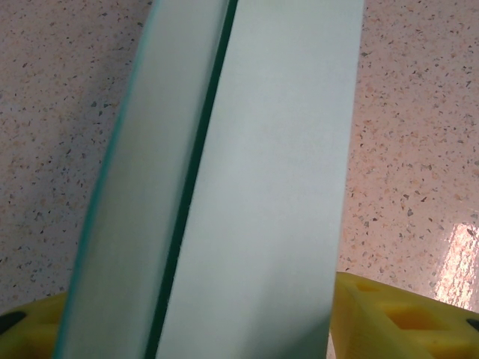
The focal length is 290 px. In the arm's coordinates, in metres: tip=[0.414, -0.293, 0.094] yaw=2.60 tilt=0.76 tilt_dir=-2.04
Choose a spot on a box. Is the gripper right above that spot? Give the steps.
Box: pixel (269, 187)
Where the gripper would land: (243, 286)
Gap right in the image ≈ 0.008 m
Gap up in the image ≈ 0.026 m
Image right, in the arm's axes = (cos(yaw), sin(yaw)) = (cos(2.60), sin(2.60)) = (-0.857, 0.516)
Image up, in the arm's axes = (-sin(yaw), cos(yaw)) = (-0.516, -0.857)
Move = gap right * image right + gap up * image up = 0.008 * (-0.857, 0.516) + 0.026 * (-0.516, -0.857) = (-0.020, -0.018) m
Target = tip + move = (0.414, -0.293) + (-0.020, -0.018) = (0.394, -0.311) m
Distance to move = sqrt((-0.020)^2 + (-0.018)^2) = 0.027 m
Lined up (within 0.02 m)? 0.027 >= 0.02, so no
